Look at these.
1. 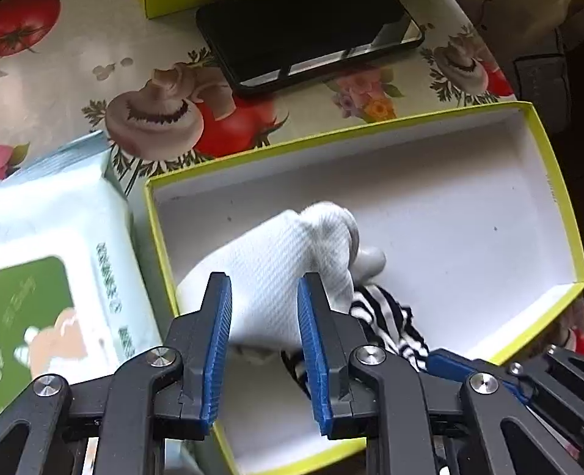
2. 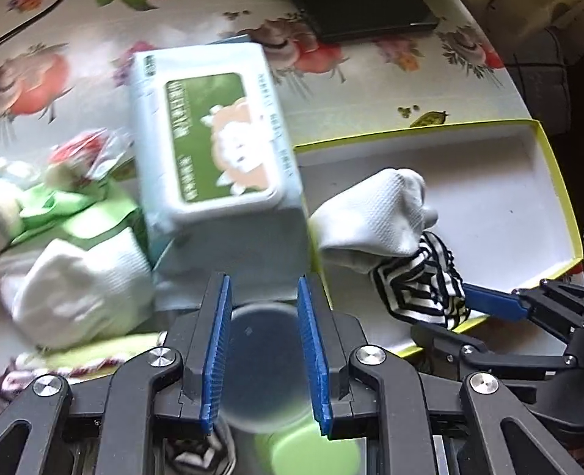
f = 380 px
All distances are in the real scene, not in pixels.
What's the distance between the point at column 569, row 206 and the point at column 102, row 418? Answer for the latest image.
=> Roughly 409 mm.
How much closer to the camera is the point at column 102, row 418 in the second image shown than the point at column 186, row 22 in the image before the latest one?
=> 143 mm.
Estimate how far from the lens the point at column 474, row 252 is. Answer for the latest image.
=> Roughly 298 mm.
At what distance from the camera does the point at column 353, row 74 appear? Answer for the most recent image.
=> Roughly 315 mm.
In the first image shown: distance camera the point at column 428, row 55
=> Roughly 262 mm.
